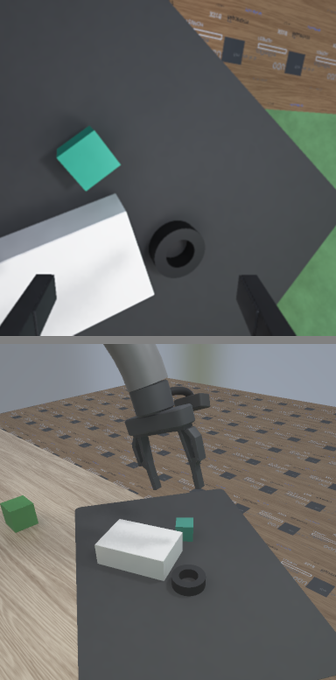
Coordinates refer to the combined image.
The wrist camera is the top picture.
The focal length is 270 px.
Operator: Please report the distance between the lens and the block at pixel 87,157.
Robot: Around 19.8cm.
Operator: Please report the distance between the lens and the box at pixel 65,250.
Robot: Around 20.0cm.
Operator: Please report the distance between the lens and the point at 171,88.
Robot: Around 24.5cm.
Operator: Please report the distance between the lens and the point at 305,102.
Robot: Around 147.9cm.
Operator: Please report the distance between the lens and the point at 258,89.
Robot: Around 134.5cm.
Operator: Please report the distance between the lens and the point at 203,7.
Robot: Around 113.6cm.
